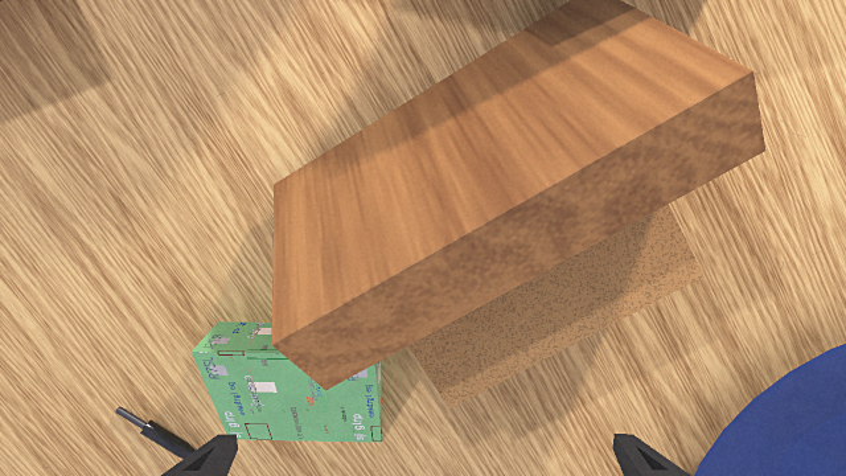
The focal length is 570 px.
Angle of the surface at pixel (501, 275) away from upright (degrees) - 65°
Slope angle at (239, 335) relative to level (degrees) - 90°
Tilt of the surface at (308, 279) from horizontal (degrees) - 65°
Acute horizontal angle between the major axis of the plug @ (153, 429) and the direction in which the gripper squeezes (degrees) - 37°
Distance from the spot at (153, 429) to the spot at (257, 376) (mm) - 83 mm
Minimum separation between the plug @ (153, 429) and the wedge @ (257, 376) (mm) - 19 mm
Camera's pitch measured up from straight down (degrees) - 15°
